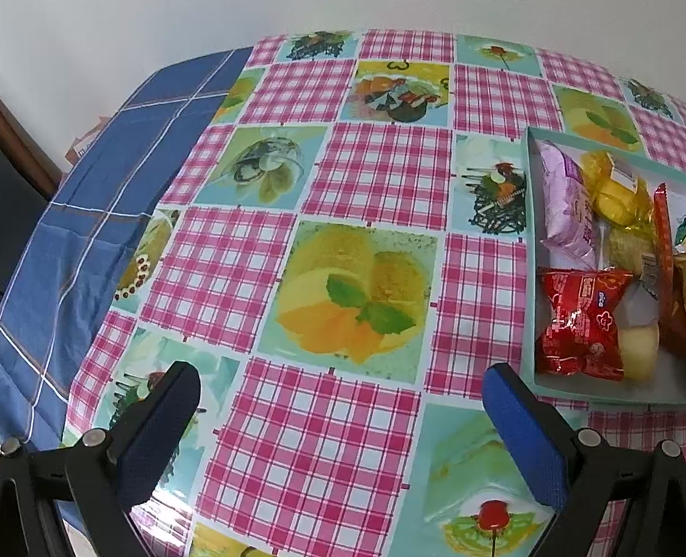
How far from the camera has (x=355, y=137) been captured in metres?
0.32

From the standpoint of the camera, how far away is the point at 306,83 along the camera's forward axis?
37.1 cm

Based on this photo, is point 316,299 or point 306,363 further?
point 316,299

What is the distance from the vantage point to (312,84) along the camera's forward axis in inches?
14.46

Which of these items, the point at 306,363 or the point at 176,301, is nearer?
the point at 306,363

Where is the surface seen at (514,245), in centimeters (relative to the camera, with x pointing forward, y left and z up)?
(24.0, -13.3, 2.5)

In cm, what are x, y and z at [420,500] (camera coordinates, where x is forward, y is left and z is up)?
(16.8, -4.6, -13.2)

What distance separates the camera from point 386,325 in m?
0.23

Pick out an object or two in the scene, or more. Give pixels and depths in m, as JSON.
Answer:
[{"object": "tray", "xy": [534, 246], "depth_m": 0.204}, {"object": "pink-checked cloth", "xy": [374, 176], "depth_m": 0.293}, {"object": "red packet", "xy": [583, 326], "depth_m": 0.162}, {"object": "blue cloth", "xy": [79, 220], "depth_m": 0.350}]

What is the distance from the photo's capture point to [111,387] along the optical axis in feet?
0.77

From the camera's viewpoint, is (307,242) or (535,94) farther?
(535,94)

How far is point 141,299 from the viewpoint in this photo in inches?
10.80

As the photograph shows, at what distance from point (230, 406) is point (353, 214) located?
0.575ft

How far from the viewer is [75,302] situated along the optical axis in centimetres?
28.7

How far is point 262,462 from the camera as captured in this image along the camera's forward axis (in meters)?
0.19

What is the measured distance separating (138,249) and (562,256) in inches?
14.89

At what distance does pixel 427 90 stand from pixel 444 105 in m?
0.03

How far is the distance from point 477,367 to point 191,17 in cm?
66.3
